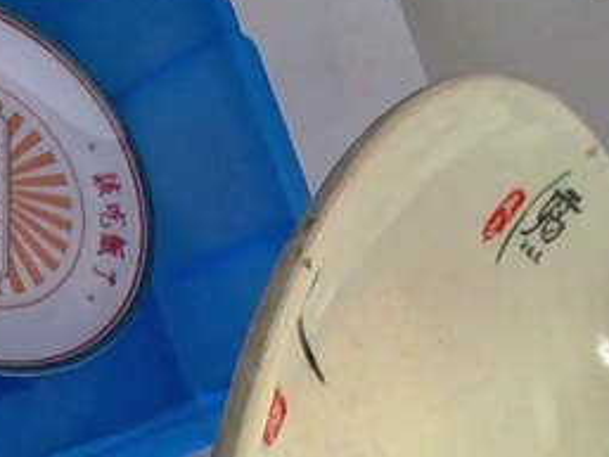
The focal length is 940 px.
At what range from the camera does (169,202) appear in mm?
454

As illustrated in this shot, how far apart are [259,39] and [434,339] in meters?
0.497

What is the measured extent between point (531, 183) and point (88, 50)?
1.160 ft

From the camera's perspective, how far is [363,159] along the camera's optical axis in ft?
0.364

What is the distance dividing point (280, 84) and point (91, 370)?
0.907 ft

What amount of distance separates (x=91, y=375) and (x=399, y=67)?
0.439 m

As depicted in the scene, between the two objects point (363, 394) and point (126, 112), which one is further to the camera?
point (126, 112)

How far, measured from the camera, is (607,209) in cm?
17.5

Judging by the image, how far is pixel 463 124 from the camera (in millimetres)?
137

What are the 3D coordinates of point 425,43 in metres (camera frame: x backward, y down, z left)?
(-0.890, -0.171, -0.109)

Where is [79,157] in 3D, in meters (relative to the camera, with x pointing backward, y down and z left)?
(-0.442, -0.034, 0.109)

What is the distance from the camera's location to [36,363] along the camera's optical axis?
36.6 centimetres

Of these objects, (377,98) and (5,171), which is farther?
(377,98)

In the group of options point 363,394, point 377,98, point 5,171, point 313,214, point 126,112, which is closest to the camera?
point 313,214

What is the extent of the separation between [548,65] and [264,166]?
1.564 feet

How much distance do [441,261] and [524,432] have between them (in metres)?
0.044

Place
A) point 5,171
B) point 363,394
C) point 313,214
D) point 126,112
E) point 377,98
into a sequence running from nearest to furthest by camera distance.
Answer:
point 313,214 → point 363,394 → point 5,171 → point 126,112 → point 377,98

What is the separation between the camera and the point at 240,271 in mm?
433

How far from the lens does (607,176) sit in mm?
171

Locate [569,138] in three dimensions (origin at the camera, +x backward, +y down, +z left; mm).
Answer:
(-160, -15, -43)

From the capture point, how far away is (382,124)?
0.383ft

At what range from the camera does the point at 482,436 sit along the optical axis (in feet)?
0.531
